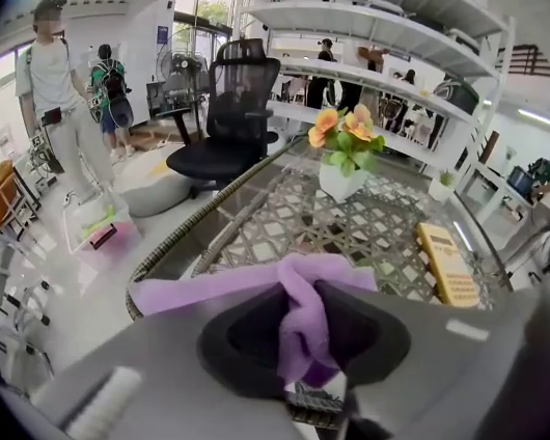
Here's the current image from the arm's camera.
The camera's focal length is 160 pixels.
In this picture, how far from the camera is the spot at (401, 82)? Approx. 54.2cm.
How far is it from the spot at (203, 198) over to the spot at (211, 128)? Approx. 55.0cm.
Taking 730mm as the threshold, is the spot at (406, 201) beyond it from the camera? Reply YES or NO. NO.
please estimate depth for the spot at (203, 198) Approx. 123.0cm.
